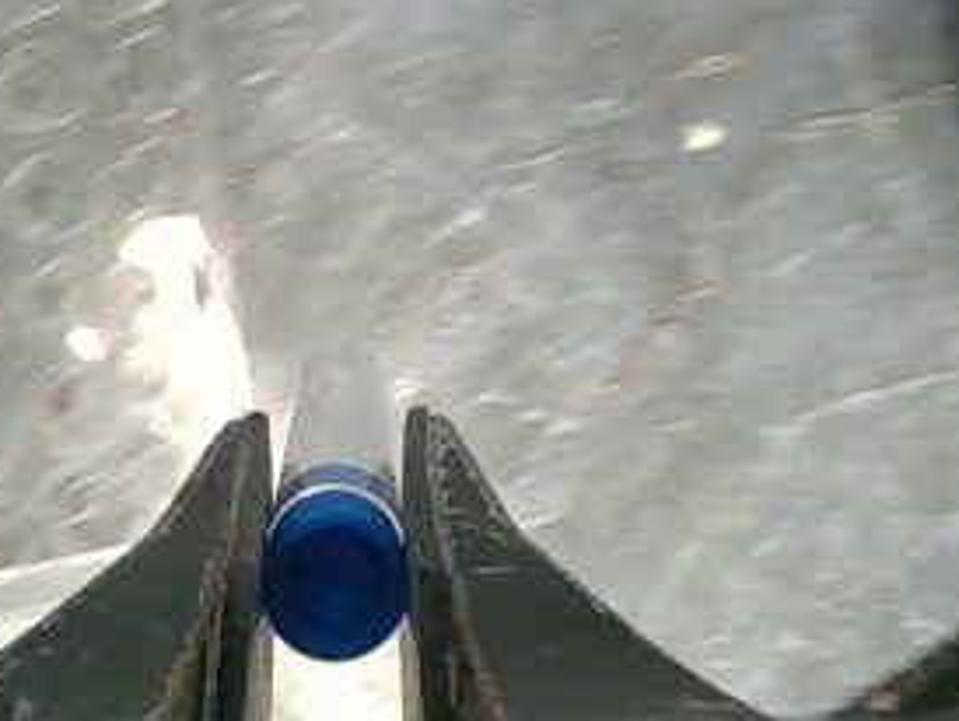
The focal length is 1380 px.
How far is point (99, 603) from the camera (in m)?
0.095
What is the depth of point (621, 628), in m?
0.091
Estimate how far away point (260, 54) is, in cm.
28.4
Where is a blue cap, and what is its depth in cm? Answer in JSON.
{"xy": [334, 565], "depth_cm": 12.4}
